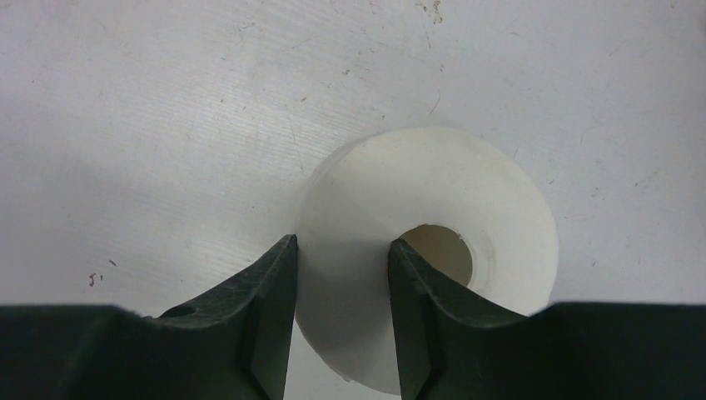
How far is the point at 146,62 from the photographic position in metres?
0.224

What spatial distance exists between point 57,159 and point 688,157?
448 mm

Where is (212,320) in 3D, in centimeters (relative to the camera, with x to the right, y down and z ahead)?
(-2.5, 2.2, 6.4)

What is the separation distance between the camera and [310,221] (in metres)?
0.137

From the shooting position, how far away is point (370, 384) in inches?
5.70

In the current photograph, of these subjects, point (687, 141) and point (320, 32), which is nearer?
point (320, 32)

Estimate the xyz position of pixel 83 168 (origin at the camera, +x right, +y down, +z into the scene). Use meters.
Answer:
(-0.167, -0.019, 0.223)

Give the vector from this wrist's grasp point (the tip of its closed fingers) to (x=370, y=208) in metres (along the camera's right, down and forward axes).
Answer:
(0.011, -0.015, -0.011)

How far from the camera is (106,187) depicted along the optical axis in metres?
0.225

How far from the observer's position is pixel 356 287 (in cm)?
14.1

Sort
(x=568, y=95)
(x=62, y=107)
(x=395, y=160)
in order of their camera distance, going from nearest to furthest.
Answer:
(x=395, y=160), (x=62, y=107), (x=568, y=95)

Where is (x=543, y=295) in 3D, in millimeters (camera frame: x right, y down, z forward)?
(80, 40, 149)

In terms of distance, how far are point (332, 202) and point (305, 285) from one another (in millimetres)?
34

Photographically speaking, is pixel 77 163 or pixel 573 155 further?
pixel 573 155

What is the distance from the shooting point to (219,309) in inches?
2.90

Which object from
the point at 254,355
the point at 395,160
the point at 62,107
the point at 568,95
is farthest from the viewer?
the point at 568,95

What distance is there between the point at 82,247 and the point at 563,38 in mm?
356

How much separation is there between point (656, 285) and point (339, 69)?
0.293 metres

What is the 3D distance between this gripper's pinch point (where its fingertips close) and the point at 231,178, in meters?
0.117

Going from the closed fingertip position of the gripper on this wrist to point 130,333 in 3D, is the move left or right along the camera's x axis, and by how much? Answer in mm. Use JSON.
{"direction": "left", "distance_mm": 20}

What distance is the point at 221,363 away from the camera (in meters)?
0.056

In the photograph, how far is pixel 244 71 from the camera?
232 mm

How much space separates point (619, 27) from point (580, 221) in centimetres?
14.6

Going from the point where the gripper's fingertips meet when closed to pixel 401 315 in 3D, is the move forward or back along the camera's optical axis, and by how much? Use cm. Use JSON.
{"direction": "back", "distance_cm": 4.7}

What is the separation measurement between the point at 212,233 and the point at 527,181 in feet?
0.614

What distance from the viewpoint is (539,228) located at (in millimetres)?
146

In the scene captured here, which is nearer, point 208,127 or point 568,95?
point 208,127
